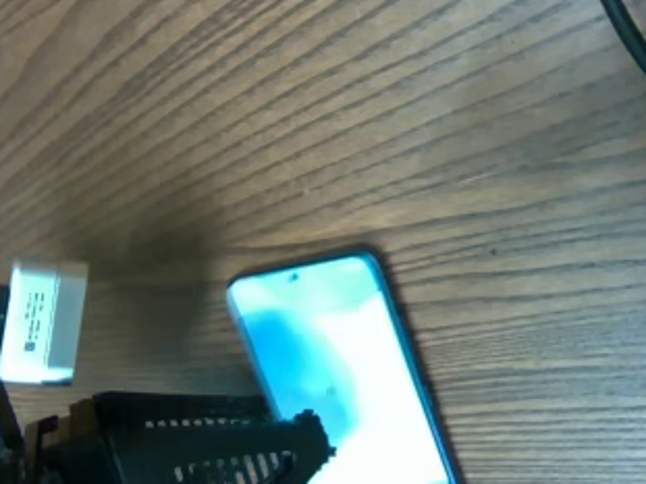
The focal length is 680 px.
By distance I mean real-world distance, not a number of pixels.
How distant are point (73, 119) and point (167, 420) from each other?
142 millimetres

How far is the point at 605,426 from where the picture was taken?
23.6 centimetres

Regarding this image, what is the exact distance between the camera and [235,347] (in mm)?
311

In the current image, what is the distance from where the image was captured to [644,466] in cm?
23.3

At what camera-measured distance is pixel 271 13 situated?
0.245 metres

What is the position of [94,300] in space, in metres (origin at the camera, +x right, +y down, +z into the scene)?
(-0.116, 0.030, 0.349)

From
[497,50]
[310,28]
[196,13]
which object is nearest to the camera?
[497,50]

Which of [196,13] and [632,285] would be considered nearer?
[632,285]

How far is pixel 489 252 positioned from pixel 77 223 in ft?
0.671

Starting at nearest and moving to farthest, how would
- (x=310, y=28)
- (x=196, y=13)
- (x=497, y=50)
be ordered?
(x=497, y=50)
(x=310, y=28)
(x=196, y=13)

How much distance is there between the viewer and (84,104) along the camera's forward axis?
30.6 centimetres

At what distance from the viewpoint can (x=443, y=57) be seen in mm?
220

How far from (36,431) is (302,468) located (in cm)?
10.2

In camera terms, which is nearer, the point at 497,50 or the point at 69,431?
the point at 497,50

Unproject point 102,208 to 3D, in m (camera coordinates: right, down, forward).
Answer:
(-0.104, -0.016, 0.323)

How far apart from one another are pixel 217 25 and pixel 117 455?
15.7 cm

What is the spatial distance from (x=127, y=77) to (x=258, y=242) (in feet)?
0.292

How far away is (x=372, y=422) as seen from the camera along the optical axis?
27.6cm

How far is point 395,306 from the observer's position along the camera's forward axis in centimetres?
26.1

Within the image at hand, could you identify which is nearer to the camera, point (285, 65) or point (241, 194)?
point (285, 65)

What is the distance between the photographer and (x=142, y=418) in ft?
0.897

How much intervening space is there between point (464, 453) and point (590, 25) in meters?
0.168

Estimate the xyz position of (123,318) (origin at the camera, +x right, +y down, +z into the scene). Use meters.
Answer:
(-0.099, 0.038, 0.342)
